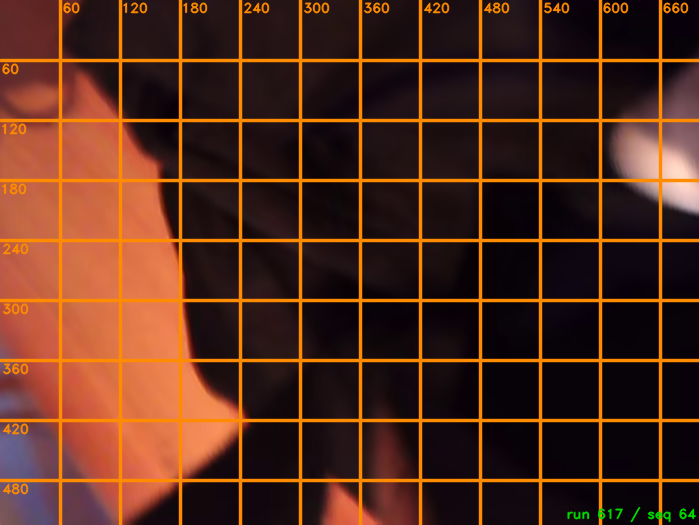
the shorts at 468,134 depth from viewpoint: 22 centimeters.
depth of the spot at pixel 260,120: 27 centimeters.
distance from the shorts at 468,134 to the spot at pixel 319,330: 8 centimeters.
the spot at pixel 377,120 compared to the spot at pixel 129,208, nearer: The spot at pixel 377,120.
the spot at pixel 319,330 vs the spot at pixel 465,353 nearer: The spot at pixel 465,353.
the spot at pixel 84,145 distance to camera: 36 centimeters.
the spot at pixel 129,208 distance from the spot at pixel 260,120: 9 centimeters.
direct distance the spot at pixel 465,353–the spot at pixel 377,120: 8 centimeters.
